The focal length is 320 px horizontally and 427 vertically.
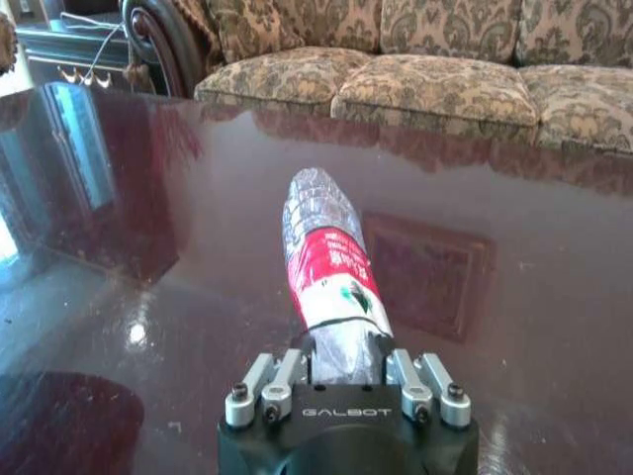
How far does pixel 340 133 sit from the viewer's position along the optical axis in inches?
23.32

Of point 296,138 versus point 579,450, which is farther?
point 296,138

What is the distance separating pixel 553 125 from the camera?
31.65 inches

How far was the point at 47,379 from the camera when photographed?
23.5 cm

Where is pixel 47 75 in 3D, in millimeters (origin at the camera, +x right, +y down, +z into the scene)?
(-1377, -634, 1625)

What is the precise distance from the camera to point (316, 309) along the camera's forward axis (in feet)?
0.581

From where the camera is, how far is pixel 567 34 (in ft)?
3.814

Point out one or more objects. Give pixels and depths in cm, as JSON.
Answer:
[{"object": "bottle", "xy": [326, 252], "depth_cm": 19.9}]

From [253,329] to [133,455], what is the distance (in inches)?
3.99

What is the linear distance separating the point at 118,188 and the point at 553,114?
982 mm

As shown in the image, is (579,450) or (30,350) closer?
(579,450)

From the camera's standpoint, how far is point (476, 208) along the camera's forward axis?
0.396 metres

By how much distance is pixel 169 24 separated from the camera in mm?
1169

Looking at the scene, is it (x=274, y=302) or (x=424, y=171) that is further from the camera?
(x=424, y=171)

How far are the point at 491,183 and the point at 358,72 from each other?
82.6 cm

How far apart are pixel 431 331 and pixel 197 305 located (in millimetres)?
200

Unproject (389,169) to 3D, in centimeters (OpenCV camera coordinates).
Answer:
(10.4, -8.1, 47.7)

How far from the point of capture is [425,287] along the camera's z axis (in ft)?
0.973
